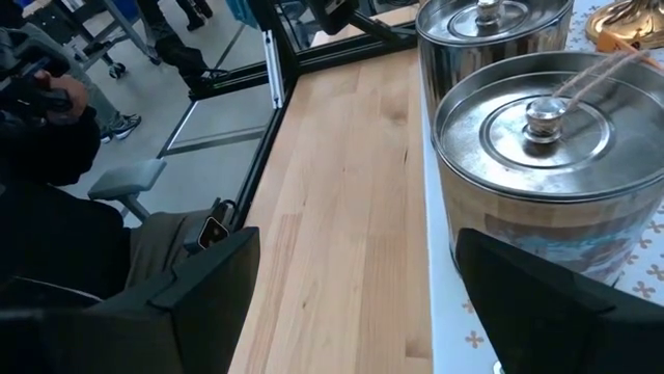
How far forward is the orange tag located at [609, 43], measured from the fingertips along where the gripper points? Give it in inches. Tell me briefly.
Answer: 6.9 inches or so.
what sideways move puts the gripper in line with the gold candlestick located at [624, 20]? Give it in inches. Tell me briefly.
Answer: Around 8.2 inches right.
Relative to where the hand is now, is the orange tag located at [609, 43] left or right? Tell me briefly.
Answer: Right, that's it.
Does the robot need to move its hand up or down, as its camera sees things, to point at the orange tag located at [609, 43]? Tell me briefly.
Answer: That's a move up.
How far forward along the tool axis does the gold candlestick located at [624, 20] sit relative to the gripper's fingertips? Give it in inches. Tell me briefly.
Answer: That'd be 7.2 inches.
